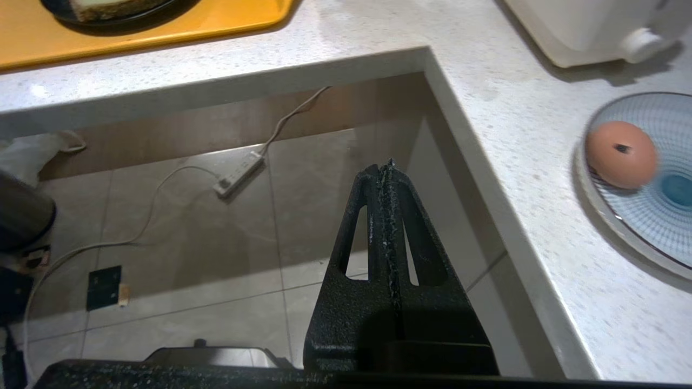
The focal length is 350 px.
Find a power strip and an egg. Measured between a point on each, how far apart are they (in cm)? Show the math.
Power strip: pixel (229, 182), depth ≈ 124.2 cm
Egg: pixel (620, 149), depth ≈ 26.2 cm
Difference in the image plane ≈ 61.9 cm
Depth difference = 124.2 - 26.2 = 98.0 cm
Straight-line distance = √(difference in the image plane² + depth difference²) = √(61.9² + 98.0²) = 115.9 cm
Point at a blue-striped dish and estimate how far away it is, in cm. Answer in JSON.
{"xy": [650, 209], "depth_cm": 27.6}
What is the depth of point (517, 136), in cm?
32.7
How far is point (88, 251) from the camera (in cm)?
116.1
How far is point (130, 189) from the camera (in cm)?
127.7
